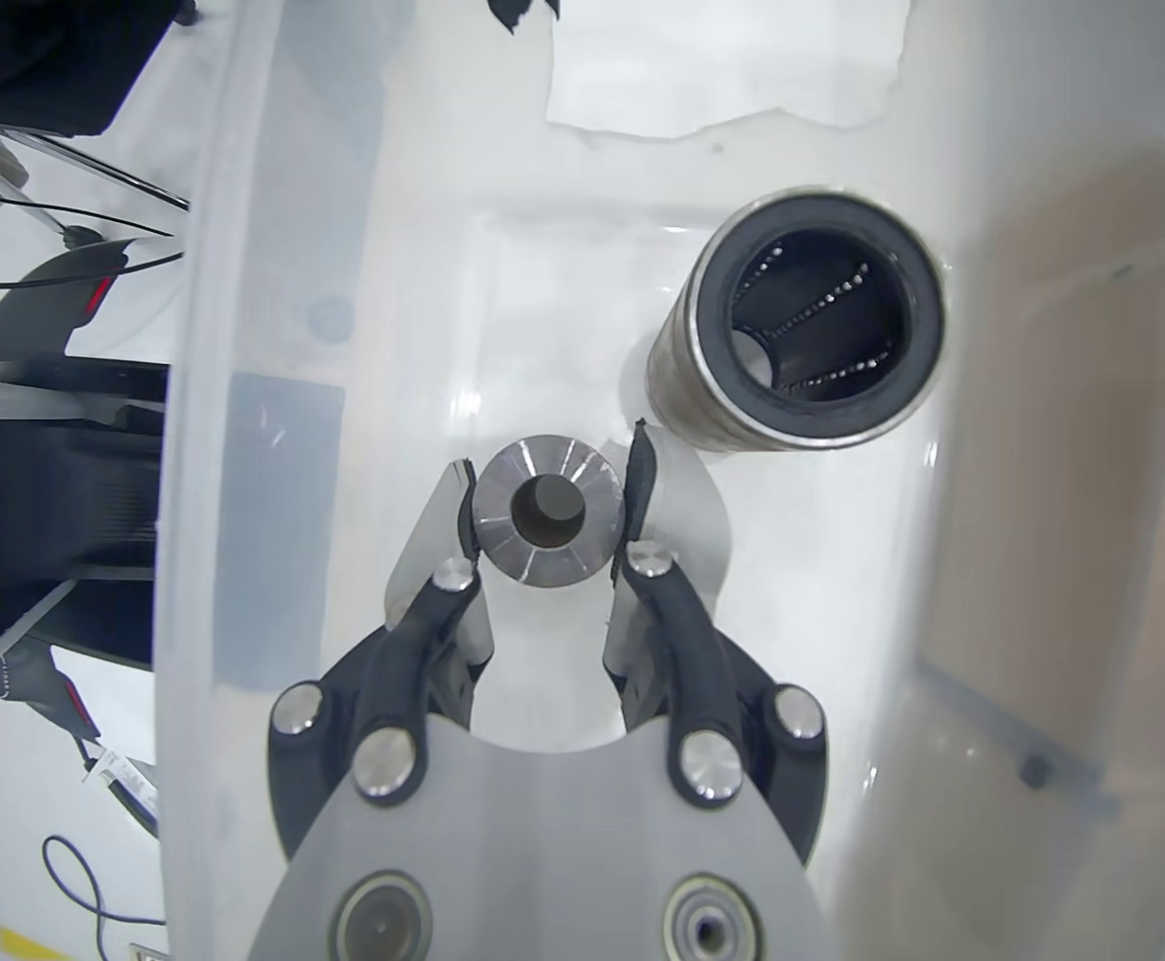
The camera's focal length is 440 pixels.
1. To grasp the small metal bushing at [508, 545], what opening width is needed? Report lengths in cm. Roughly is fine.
~4 centimetres
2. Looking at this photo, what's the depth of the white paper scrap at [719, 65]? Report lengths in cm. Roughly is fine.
~15 centimetres
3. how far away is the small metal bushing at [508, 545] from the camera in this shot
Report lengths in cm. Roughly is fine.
~11 centimetres
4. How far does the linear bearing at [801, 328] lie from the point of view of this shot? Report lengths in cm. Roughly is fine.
~12 centimetres
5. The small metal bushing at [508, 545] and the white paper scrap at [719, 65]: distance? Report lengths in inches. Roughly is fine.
~7 inches
